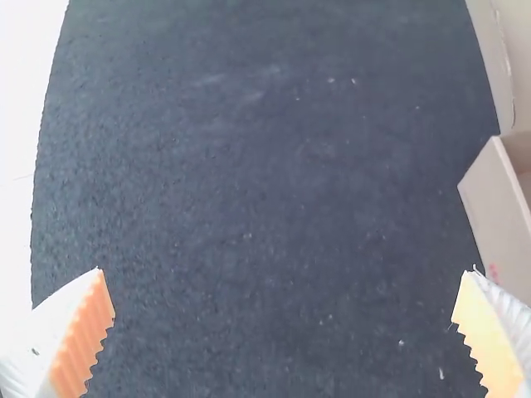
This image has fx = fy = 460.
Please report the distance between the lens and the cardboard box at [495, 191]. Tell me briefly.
Estimated at 290 millimeters.
